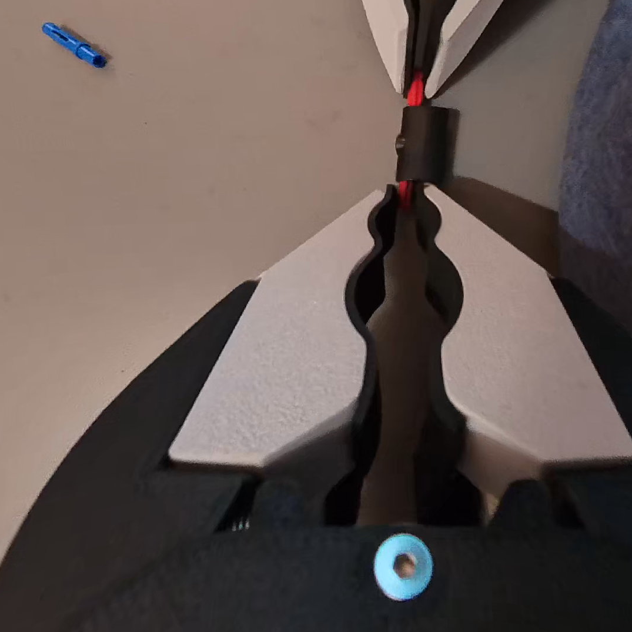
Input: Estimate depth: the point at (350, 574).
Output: 2.1 inches.
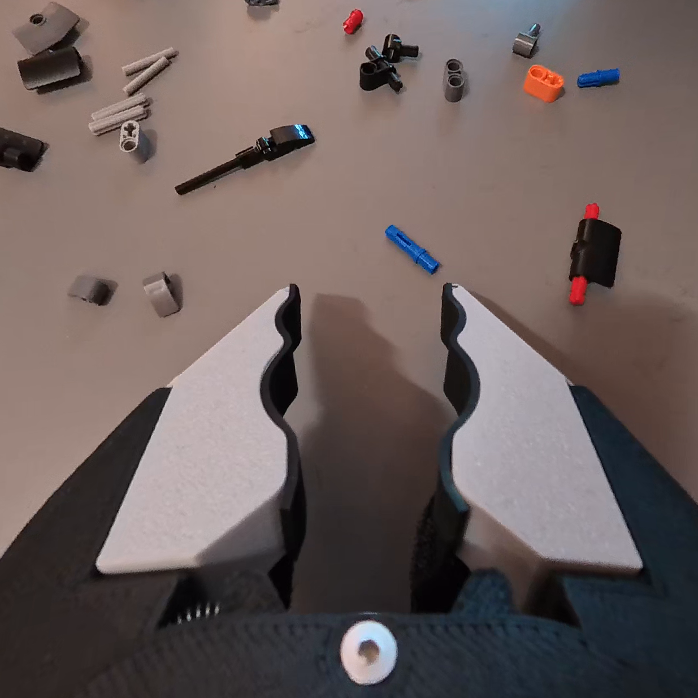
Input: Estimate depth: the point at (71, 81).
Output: 8.0 inches.
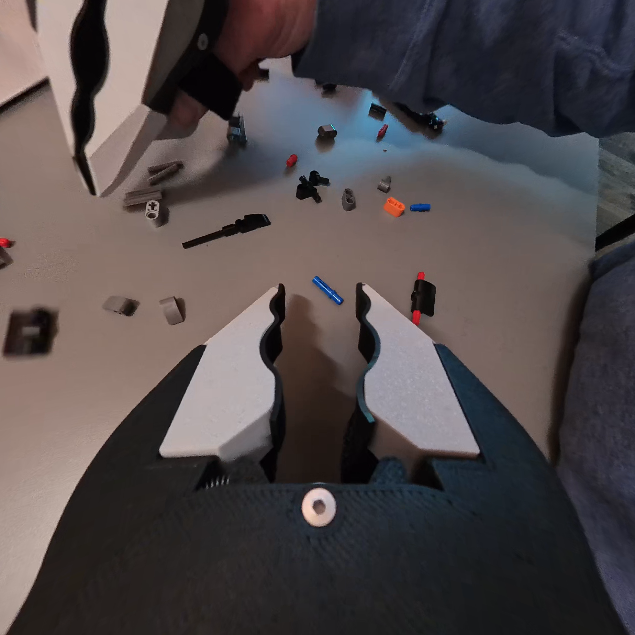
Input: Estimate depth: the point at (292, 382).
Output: 6.2 inches.
